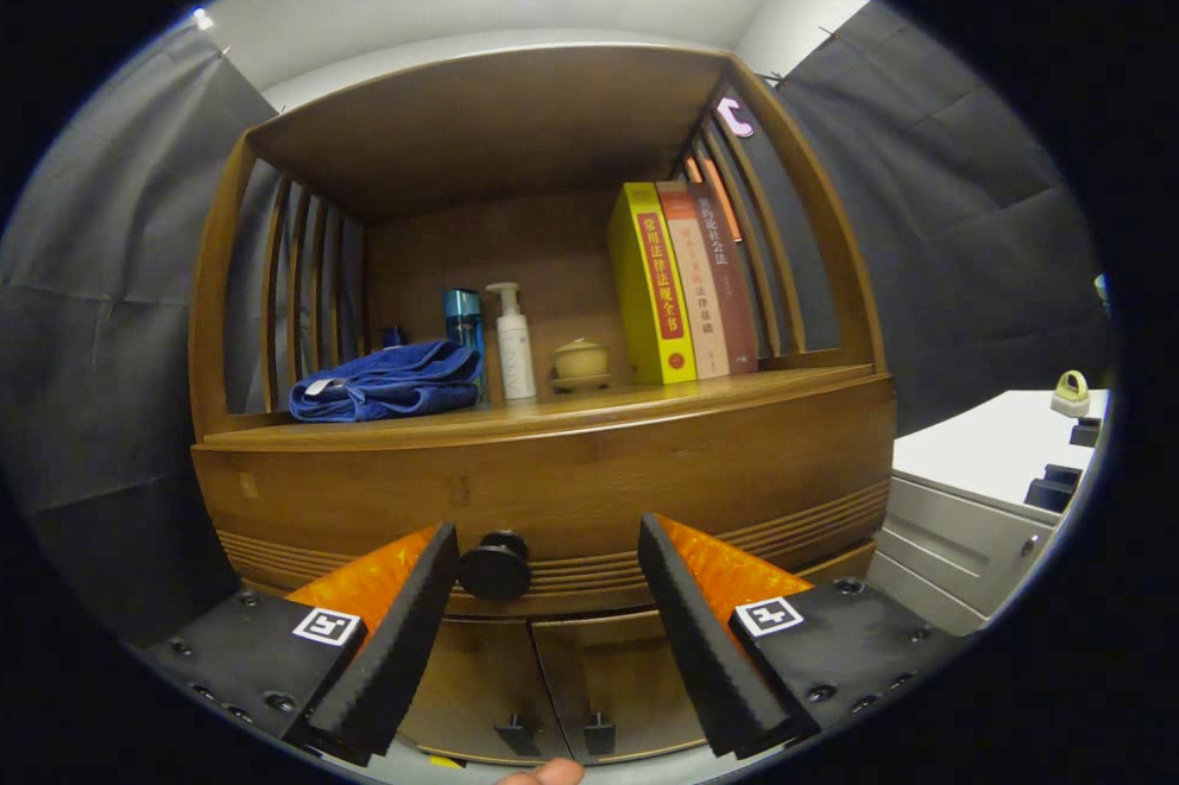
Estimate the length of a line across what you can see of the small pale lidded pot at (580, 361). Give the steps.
True span ≈ 7.6 cm
Opposite edges: (552, 367), (609, 362)
Apparent span = √((609 − 552)² + (367 − 362)²) = 57 px
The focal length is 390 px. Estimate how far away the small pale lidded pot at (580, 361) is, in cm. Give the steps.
Distance from the camera = focal length × true span / apparent span = 390 × 7.6 / 57 = 52.0 cm
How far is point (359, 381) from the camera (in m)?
0.345
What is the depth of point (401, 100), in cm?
31.1
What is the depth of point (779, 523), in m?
0.206
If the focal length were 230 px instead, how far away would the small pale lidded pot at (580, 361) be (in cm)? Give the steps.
Distance from the camera = focal length × true span / apparent span = 230 × 7.6 / 57 = 30.7 cm
